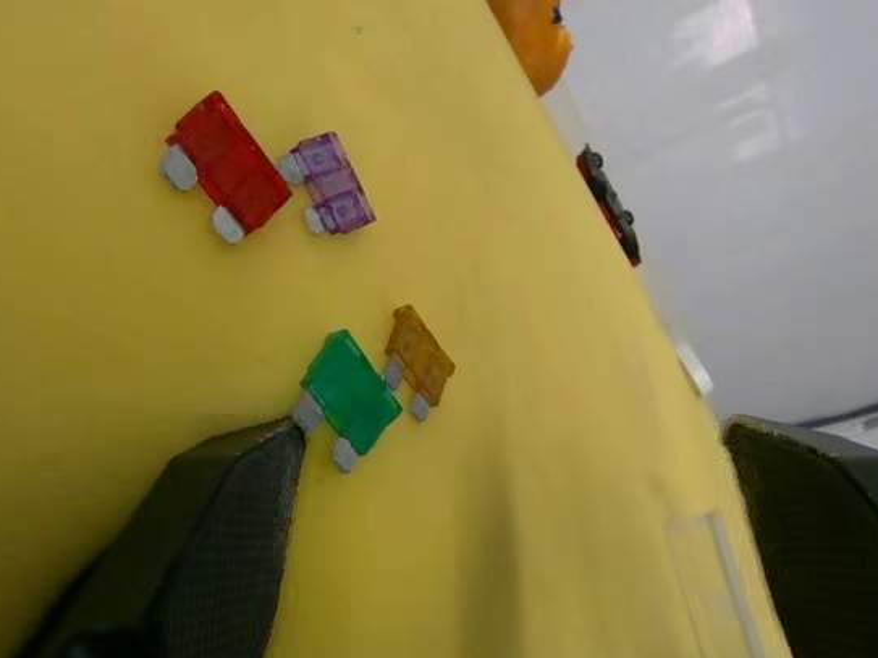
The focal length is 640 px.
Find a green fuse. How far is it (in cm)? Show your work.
Position in the image: (350, 395)
Edges: (310, 364), (377, 437)
Size in the image = sqrt((377 - 310)^2 + (437 - 364)^2) = 99 px
Actual size: about 1.8 cm
Depth = focal length * actual size / size in the image = 640 * 1.8 / 99 = 11.6 cm
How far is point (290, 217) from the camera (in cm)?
11.8
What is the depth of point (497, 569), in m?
0.141
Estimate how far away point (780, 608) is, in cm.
8.7
